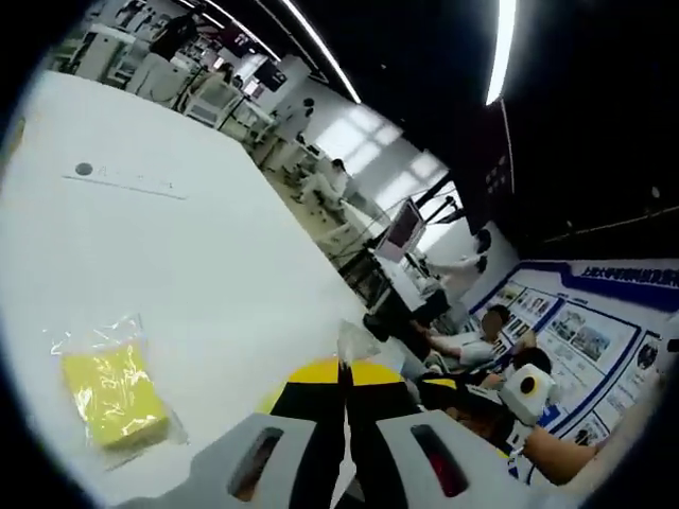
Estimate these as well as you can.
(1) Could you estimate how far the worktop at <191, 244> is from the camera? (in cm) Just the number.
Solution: 32
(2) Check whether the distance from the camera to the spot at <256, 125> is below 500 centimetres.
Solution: yes
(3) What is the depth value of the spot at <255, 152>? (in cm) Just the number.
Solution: 341
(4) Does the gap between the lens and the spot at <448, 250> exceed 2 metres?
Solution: yes
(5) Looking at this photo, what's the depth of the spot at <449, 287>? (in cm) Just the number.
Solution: 200
